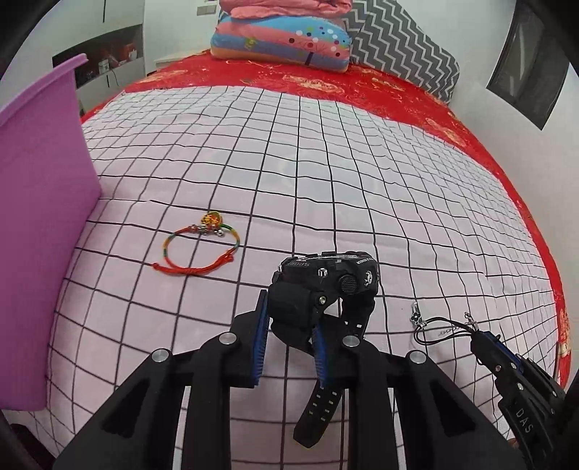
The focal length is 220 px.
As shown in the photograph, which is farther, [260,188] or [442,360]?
[260,188]

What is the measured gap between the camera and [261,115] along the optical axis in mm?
374

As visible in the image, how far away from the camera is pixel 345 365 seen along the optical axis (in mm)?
67

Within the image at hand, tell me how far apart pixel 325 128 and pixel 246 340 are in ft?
1.357

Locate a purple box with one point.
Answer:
(40,224)

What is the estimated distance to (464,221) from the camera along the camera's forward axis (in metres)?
0.310

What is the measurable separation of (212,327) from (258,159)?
222 mm

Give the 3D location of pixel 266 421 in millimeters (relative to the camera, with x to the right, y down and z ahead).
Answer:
(-18, 136, 127)

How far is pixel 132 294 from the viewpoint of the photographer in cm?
15.8

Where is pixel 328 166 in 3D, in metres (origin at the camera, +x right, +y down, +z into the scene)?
(0.056, -0.110, 0.308)

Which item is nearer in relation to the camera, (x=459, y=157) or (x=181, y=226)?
(x=181, y=226)

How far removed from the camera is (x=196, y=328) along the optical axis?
160 mm

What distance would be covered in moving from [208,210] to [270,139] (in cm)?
17.2

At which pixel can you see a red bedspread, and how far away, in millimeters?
(398, 90), 909 millimeters

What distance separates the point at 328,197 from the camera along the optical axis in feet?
0.884

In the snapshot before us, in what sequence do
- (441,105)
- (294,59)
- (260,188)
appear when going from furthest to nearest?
(441,105)
(294,59)
(260,188)

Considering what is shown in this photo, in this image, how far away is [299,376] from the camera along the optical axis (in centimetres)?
15.3

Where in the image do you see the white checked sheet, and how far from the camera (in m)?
(326, 163), 0.312 m

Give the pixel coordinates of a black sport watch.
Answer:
(328, 280)

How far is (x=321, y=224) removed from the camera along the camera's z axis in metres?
0.244

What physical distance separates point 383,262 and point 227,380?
209 millimetres
